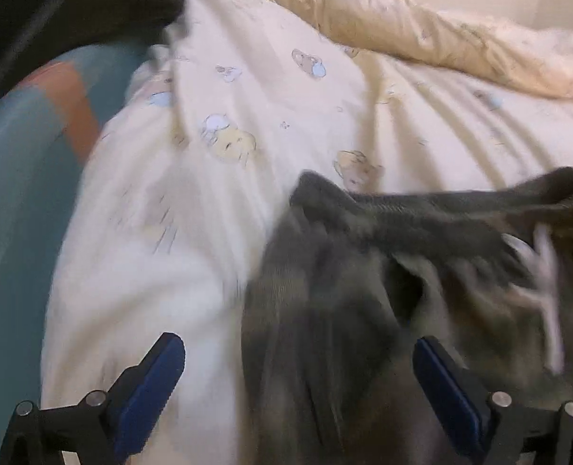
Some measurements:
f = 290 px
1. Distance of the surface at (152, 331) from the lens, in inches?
4.3 in
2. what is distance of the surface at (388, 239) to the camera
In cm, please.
17.2 cm
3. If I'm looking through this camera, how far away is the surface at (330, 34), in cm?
35.6 cm
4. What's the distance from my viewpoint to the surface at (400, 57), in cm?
34.8 cm
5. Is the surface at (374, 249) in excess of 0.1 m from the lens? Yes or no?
yes
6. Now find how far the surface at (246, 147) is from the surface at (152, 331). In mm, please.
125 mm
